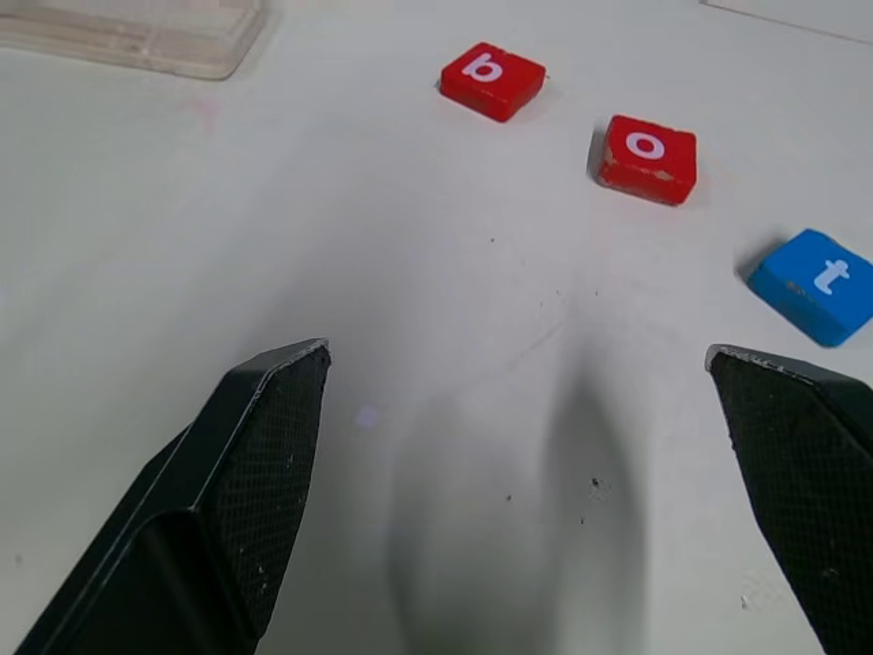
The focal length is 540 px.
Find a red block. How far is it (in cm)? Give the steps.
Pixel: (489, 81)
Edge pixels: (454, 63), (530, 98)
Span in pixels = sqrt((530 - 454)**2 + (98 - 63)**2) = 84 px
Physical span ~ 3.2 cm
Distance = focal length * physical span / span in pixels = 540 * 3.2 / 84 = 20.6 cm
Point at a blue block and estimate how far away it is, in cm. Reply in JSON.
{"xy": [816, 283], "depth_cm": 14.7}
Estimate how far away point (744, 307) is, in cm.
15.8
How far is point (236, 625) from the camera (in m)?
0.067
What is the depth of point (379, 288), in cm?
15.4
